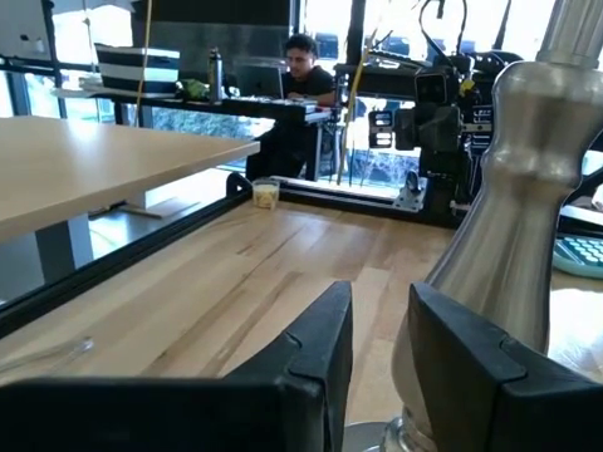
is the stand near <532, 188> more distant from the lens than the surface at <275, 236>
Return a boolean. False
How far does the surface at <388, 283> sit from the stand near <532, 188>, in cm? I get 42.2 centimeters.
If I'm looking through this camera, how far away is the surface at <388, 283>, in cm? About 53.8 centimeters from the camera.
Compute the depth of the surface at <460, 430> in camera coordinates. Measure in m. 0.063 meters, roughly.
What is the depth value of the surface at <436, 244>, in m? Roughly 0.684 meters from the viewpoint.
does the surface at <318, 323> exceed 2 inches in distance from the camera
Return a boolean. True
